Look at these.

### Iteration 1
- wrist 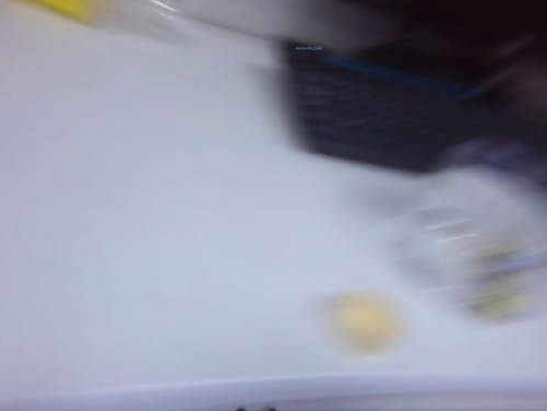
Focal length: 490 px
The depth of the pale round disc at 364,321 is 260 millimetres.
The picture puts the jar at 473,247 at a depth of 348 millimetres.
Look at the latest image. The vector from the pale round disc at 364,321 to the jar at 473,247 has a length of 134 millimetres.

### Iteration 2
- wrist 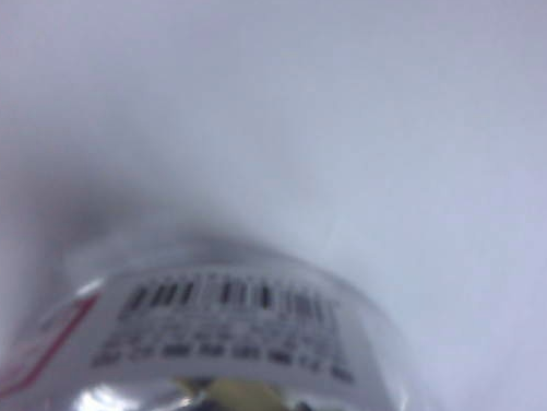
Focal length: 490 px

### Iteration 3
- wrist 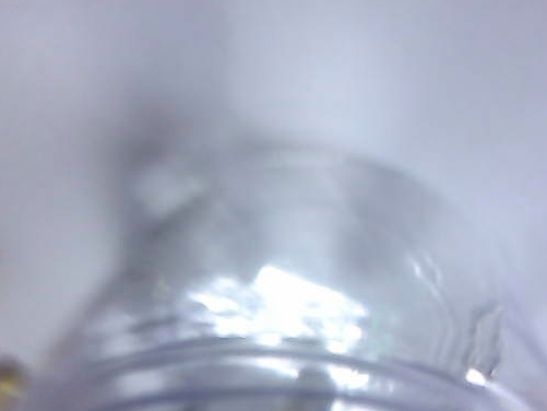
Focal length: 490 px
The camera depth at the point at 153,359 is 129 millimetres.
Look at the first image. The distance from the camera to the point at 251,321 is 234 millimetres.
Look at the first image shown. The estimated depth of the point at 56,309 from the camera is 204 millimetres.
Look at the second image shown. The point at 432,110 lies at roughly 92 millimetres from the camera.
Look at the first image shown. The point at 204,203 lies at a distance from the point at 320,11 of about 370 millimetres.
